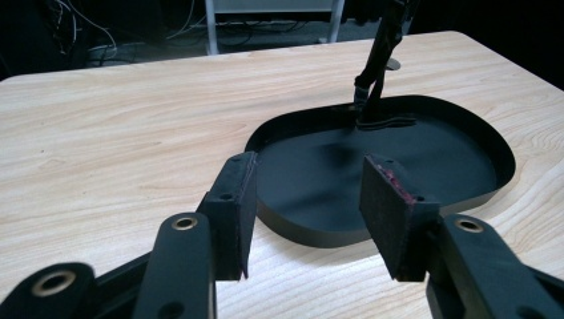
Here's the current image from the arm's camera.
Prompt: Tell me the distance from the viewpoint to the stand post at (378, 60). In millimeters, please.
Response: Depth: 251 millimeters.

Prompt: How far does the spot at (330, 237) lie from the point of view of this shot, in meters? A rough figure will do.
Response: Depth: 0.23 meters.

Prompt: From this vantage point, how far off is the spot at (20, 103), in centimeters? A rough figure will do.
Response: About 34 centimeters from the camera.

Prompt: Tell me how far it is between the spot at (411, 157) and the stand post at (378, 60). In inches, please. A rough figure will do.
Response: Somewhere around 5 inches.

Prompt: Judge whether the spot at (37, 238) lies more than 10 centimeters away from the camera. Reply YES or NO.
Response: YES

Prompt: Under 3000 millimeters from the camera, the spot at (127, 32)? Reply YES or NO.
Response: YES

